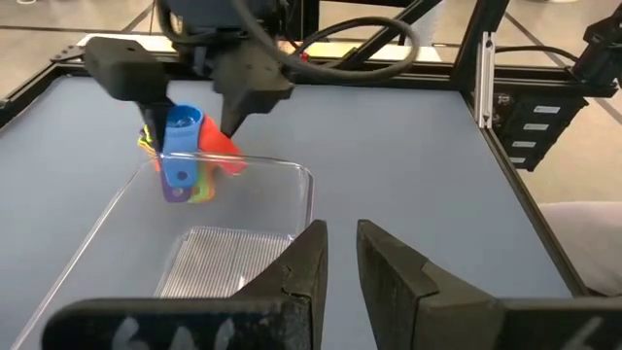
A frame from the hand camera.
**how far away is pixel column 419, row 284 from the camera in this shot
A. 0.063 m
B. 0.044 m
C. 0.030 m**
A

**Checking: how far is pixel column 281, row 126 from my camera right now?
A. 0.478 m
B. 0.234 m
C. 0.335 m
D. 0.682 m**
A

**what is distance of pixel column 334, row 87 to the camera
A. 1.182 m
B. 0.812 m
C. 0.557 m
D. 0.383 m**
C

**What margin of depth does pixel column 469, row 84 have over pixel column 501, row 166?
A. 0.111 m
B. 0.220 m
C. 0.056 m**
A

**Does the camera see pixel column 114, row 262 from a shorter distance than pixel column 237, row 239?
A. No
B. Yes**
B

